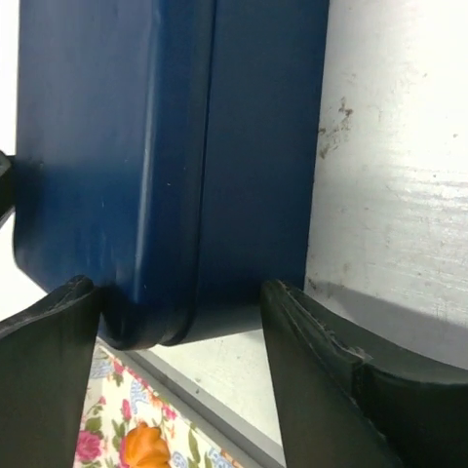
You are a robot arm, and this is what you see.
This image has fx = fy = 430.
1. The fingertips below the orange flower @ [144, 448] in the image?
no
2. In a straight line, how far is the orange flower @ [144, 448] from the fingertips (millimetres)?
147 mm
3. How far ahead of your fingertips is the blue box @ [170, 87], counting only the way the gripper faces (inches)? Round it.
1 in
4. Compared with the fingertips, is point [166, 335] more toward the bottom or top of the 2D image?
bottom
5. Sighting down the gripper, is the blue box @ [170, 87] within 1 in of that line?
no
